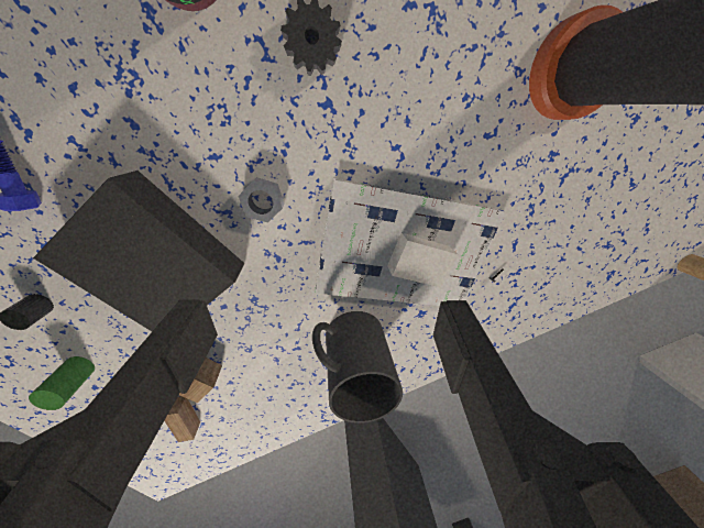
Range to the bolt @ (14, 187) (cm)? 25.3
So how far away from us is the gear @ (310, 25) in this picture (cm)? 22.2
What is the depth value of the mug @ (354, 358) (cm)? 30.8
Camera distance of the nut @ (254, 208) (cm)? 29.3
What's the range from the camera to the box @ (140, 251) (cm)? 26.4
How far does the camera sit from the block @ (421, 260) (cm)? 31.4
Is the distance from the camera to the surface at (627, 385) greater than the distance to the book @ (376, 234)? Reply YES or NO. YES
